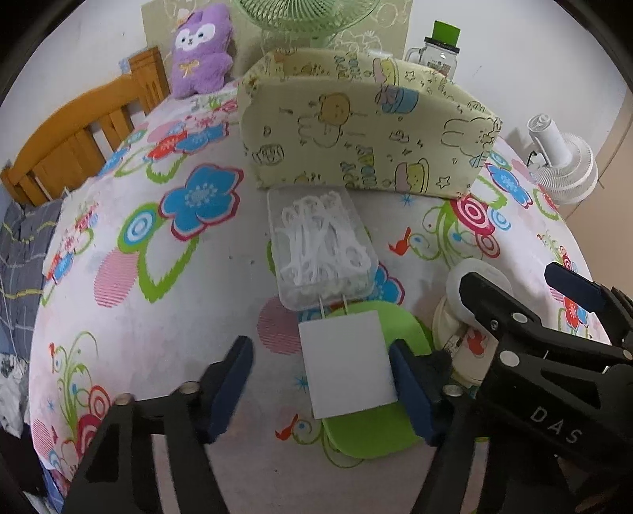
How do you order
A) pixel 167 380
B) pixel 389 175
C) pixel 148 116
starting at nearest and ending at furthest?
1. pixel 167 380
2. pixel 389 175
3. pixel 148 116

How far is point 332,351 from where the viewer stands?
0.11 metres

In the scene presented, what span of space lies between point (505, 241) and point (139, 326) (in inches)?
12.75

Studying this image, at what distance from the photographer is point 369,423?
11.1 cm

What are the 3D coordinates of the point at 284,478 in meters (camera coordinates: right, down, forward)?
(-0.019, 0.113, 0.100)

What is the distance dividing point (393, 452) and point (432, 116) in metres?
0.21

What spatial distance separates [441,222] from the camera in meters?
0.19

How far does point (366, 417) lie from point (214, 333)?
0.336 feet

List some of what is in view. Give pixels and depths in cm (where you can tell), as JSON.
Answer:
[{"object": "yellow printed storage box", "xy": [364, 138], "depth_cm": 14.7}, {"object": "white rounded case", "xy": [455, 276]}, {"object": "white block", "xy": [346, 363], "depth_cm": 10.4}, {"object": "floral tablecloth", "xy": [139, 316], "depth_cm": 13.9}, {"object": "purple plush", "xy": [201, 47]}, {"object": "green lid", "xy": [371, 426], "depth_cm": 11.0}]

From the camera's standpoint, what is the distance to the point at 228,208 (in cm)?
18.7

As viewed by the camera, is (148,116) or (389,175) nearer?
(389,175)

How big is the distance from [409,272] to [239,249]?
4.82 inches

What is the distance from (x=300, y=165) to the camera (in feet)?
0.56

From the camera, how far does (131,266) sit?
0.517 feet

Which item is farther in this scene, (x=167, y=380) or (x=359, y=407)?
(x=167, y=380)

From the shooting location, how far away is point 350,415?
0.11 meters

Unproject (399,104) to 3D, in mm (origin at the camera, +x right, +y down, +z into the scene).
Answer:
(51, -109, 120)

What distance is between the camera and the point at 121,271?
15.5cm
